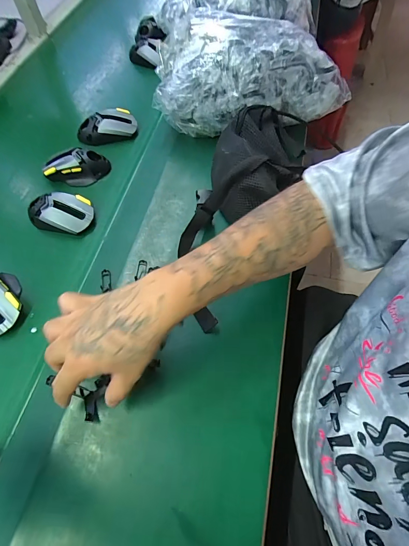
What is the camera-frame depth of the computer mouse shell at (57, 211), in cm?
50.3
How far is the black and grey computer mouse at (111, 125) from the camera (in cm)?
60.8
